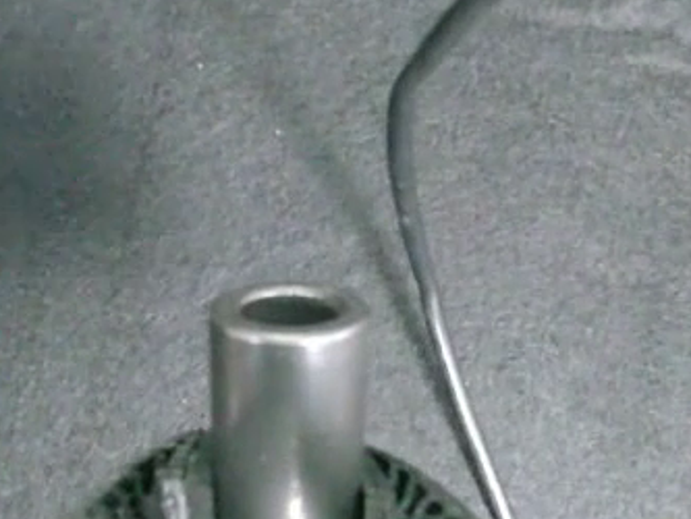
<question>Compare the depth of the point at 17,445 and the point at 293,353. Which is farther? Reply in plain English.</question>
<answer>Ranking the point at 17,445 and the point at 293,353 by depth, the farther comes out as the point at 17,445.</answer>
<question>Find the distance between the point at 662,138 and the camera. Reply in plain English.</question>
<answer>Along the camera's viewing axis, the point at 662,138 is 20.4 centimetres out.</answer>
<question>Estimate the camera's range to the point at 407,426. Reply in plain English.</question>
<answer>Along the camera's viewing axis, the point at 407,426 is 19.3 centimetres out.</answer>
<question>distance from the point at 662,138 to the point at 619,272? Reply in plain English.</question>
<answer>A straight line from the point at 662,138 to the point at 619,272 would be 3.0 centimetres long.</answer>
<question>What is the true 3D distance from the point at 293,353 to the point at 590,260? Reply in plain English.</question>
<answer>The point at 293,353 and the point at 590,260 sit about 11.0 centimetres from each other.</answer>
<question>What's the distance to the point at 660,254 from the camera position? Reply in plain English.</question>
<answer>In this image, the depth of the point at 660,254 is roughly 20.4 centimetres.</answer>
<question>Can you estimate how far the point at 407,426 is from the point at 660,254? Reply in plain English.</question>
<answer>Going straight from the point at 660,254 to the point at 407,426 covers 6.5 centimetres.</answer>
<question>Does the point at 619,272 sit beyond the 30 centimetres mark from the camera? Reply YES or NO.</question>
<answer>NO</answer>
